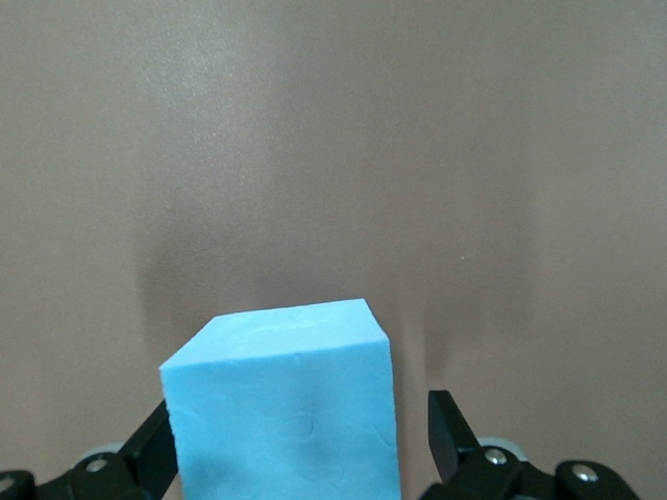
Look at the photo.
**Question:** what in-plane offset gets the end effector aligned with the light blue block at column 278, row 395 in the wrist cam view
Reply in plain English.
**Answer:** Aligning the claw with the light blue block at column 278, row 395 in the end effector's frame takes 0 centimeters left and 3 centimeters up.

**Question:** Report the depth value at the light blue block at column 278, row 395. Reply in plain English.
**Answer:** The depth of the light blue block at column 278, row 395 is 10 centimeters.

